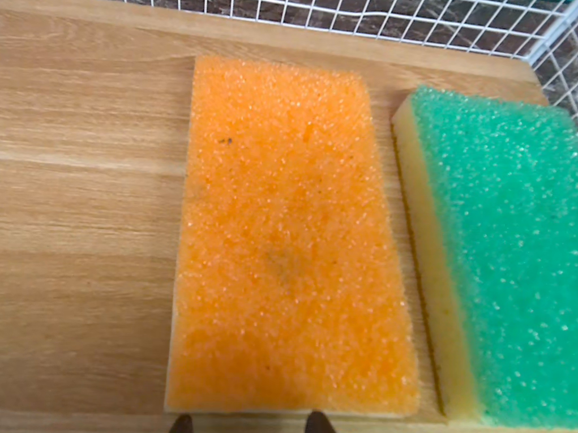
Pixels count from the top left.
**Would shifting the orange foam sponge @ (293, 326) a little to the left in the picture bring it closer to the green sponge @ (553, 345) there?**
No

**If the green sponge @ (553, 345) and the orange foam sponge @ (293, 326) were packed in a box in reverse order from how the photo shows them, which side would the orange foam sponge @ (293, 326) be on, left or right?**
Right

